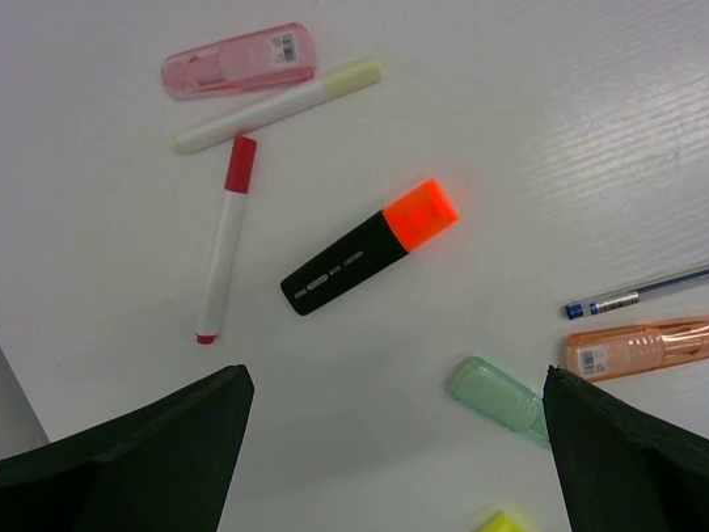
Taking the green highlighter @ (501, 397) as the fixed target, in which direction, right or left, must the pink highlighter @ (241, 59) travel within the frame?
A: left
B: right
B
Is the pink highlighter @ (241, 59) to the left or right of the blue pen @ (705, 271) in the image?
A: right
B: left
B
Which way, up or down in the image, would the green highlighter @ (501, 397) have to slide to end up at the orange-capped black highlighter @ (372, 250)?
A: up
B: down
A
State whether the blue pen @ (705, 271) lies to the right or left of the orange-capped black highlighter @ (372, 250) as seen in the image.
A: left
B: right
B
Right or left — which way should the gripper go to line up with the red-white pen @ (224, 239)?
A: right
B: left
B
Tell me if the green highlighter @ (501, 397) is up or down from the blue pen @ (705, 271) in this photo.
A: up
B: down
B
